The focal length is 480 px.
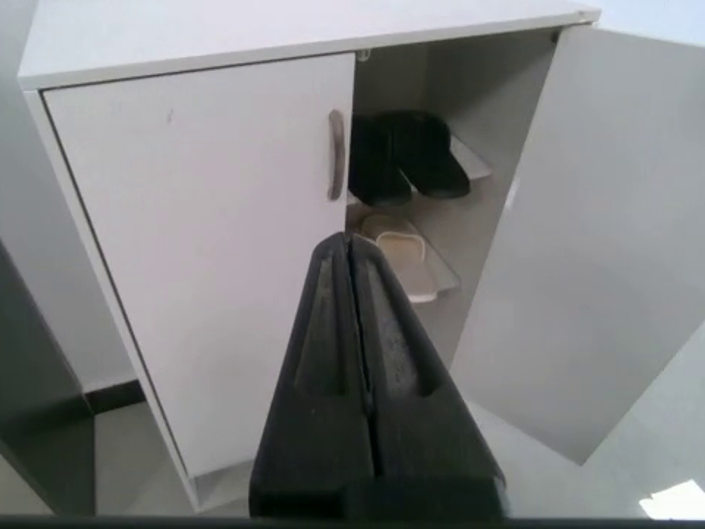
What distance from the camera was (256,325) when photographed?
0.558 metres

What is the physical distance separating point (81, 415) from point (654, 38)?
1000 millimetres

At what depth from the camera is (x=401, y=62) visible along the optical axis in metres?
0.726

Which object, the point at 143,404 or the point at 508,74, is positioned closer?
the point at 508,74

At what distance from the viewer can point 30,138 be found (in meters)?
0.586

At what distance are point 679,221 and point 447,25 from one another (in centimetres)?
31.4

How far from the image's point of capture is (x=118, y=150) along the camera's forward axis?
1.180ft

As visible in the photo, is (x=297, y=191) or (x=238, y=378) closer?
(x=297, y=191)

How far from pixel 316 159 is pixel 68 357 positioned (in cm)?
68.6

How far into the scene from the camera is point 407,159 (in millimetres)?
629

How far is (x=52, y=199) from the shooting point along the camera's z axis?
648 millimetres

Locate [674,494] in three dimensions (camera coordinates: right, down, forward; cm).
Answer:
(60.0, 43.2, 95.3)

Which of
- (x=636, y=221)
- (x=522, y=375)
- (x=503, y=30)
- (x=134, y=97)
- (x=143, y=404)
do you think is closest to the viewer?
(x=134, y=97)

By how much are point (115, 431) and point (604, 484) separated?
3.133 feet

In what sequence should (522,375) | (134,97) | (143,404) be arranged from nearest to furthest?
1. (134,97)
2. (522,375)
3. (143,404)

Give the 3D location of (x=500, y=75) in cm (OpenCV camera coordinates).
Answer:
(17.4, -22.6, 59.8)

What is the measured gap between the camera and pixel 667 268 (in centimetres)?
55.1

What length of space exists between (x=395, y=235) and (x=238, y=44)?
492 millimetres

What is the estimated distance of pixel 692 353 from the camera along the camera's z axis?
45.88 inches

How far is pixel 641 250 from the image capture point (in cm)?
55.8

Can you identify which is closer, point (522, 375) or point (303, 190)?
point (303, 190)

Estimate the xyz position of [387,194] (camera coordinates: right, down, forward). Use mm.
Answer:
(38, -82, 578)

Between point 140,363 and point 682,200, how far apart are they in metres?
0.589
